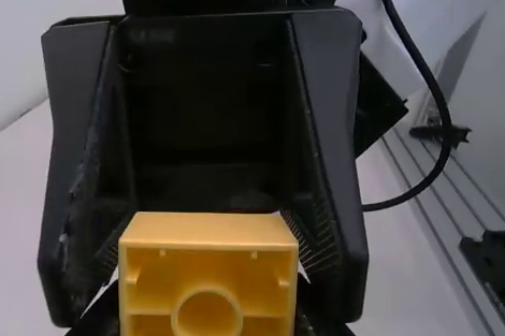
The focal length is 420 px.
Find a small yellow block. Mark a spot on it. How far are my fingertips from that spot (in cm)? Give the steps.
Where the fingertips would meet: at (206, 299), depth ≈ 9.5 cm
Small yellow block: at (208, 279), depth ≈ 7.4 cm
Forward = object depth − fingertip depth = 7.4 − 9.5 = -2.1 cm
Right of the fingertips ≈ 0.0 cm
Down from the fingertips ≈ -1.1 cm
Distance = √(forward² + right² + down²) = √((-2.1)² + 0.0² + (-1.1)²) = 2.4 cm
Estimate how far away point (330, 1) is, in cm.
21.5
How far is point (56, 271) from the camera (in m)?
0.068
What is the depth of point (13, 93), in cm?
74.5
